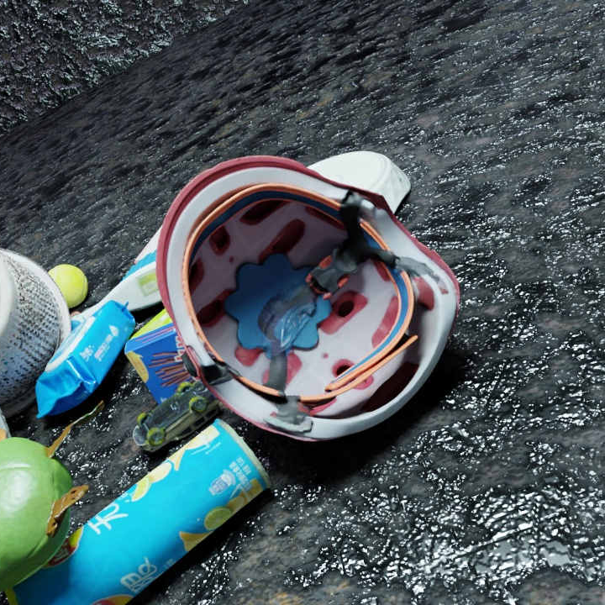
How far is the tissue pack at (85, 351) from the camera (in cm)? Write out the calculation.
Edge pixels: (120, 302), (40, 417)
Actual size ≈ 16.5 cm
Size in the image = √((120 - 40)² + (417 - 302)²) = 140 px
Focal length ≈ 770 px
Distance from the camera = focal length · actual size / size in the image = 770 · 16.5 / 140 = 90.8 cm
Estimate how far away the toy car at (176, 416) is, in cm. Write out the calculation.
Edge pixels: (137, 444), (210, 391)
Actual size ≈ 8.8 cm
Size in the image = √((210 - 137)² + (444 - 391)²) = 90 px
Distance from the camera = focal length · actual size / size in the image = 770 · 8.8 / 90 = 75.3 cm
